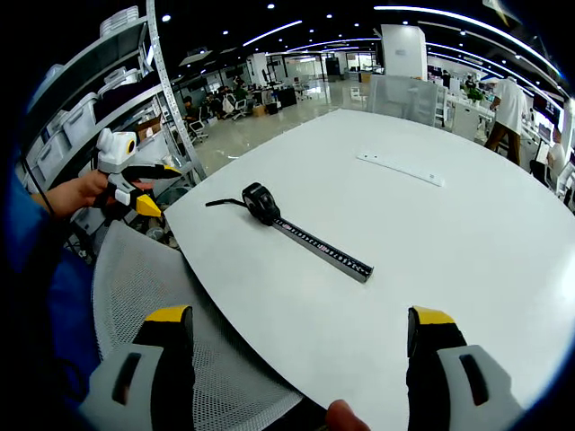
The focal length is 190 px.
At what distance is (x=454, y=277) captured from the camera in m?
0.250

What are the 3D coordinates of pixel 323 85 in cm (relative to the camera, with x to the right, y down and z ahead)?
(100.0, -454.3, 521.6)

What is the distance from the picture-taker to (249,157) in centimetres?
73.8

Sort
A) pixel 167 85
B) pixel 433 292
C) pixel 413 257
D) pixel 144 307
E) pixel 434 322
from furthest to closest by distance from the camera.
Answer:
pixel 167 85 > pixel 413 257 > pixel 433 292 > pixel 144 307 > pixel 434 322

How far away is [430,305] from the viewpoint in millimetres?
234

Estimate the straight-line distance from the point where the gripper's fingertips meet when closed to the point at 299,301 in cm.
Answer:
18.7

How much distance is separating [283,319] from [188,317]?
0.744 ft

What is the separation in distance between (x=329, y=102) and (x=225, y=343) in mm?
5201

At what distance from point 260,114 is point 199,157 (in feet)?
6.661

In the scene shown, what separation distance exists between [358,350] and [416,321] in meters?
0.204

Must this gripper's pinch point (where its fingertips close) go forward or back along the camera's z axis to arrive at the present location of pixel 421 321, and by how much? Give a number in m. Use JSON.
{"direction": "back", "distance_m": 0.055}

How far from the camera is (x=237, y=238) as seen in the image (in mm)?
428

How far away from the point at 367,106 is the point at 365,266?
1.170 meters

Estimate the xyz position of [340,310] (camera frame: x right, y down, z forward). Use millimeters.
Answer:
(73, 143, 274)

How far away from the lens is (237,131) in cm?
377.4

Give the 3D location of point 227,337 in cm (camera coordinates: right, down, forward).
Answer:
(-11.8, 20.8, 27.9)

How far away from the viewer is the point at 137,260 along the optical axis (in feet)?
0.864

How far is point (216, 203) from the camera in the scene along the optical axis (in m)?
0.547

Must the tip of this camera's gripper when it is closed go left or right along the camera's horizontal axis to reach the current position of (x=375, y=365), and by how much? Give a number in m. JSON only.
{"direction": "right", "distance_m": 0.114}

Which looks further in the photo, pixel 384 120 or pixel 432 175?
pixel 384 120

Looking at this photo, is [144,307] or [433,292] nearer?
[144,307]

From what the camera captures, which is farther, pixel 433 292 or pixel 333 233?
pixel 333 233

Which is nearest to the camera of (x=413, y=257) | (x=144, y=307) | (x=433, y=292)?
(x=144, y=307)

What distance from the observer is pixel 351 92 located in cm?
456.7

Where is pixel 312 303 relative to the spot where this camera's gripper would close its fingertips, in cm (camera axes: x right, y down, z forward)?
(2.5, 7.4, 16.6)

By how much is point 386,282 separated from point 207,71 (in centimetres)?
725.5

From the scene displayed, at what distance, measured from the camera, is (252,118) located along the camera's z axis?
429.0 cm
